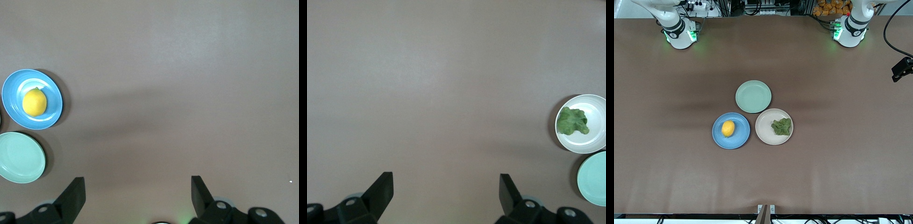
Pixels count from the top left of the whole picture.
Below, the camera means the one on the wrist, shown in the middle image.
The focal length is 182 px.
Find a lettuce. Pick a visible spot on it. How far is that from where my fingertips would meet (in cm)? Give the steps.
Where the fingertips would meet: pixel (446, 182), depth ≈ 16.4 cm
Lettuce: pixel (573, 121), depth ≈ 58.5 cm
Forward = object depth - fingertip depth = 58.5 - 16.4 = 42.1 cm
Right of the fingertips ≈ 38.5 cm
Down from the fingertips ≈ -3.8 cm
Total distance = √(forward² + right² + down²) = √(42.1² + 38.5² + (-3.8)²) = 57.2 cm
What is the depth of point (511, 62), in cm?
60.1
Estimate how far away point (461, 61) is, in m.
0.61
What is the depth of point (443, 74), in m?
0.61
